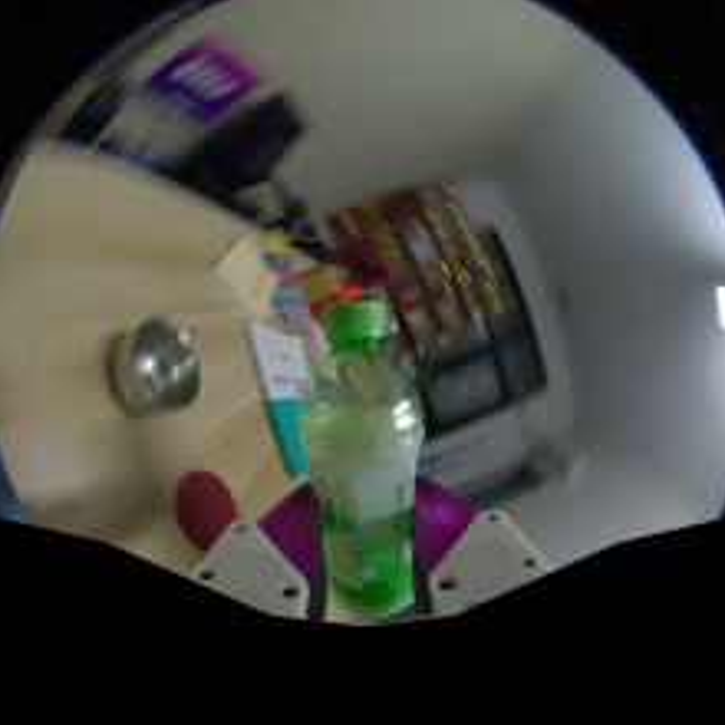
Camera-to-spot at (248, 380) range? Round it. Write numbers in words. Sixteen inches.
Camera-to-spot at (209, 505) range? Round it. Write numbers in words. Nine inches.
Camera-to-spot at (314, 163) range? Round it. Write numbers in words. Sixty-three inches.
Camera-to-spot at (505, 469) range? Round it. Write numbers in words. One hundred twenty-seven inches.
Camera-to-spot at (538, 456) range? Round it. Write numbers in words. One hundred eighteen inches.
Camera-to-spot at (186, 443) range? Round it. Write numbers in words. Nine inches.
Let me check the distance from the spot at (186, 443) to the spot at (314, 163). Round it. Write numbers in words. Seventy-eight inches.
